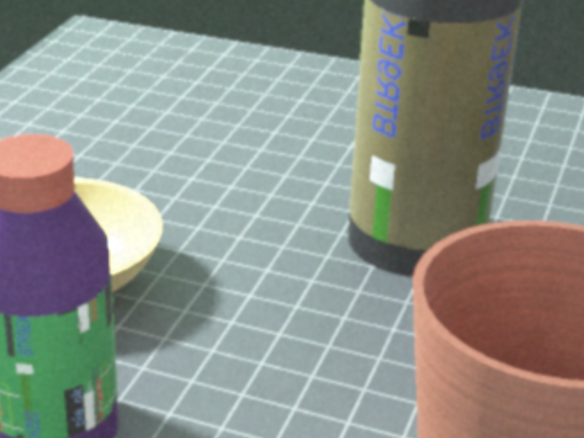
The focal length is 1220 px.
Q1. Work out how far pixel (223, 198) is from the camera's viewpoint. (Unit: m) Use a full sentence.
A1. From the viewpoint of this photo, pixel (223, 198) is 0.607 m away.

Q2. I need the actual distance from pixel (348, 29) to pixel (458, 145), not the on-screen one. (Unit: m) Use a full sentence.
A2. Going straight from pixel (348, 29) to pixel (458, 145) covers 2.318 m.

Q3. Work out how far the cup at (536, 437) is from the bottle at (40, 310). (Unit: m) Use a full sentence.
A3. Measured point to point, the cup at (536, 437) and the bottle at (40, 310) are 0.164 m apart.

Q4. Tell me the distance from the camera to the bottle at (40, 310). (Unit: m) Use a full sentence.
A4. In camera coordinates, the bottle at (40, 310) has a depth of 0.398 m.

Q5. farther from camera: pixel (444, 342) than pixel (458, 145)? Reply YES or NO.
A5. NO

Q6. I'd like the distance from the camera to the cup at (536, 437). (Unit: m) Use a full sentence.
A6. The cup at (536, 437) sits 0.336 m from the camera.

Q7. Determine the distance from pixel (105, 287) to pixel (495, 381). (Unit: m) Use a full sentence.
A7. The Euclidean distance from pixel (105, 287) to pixel (495, 381) measures 0.147 m.

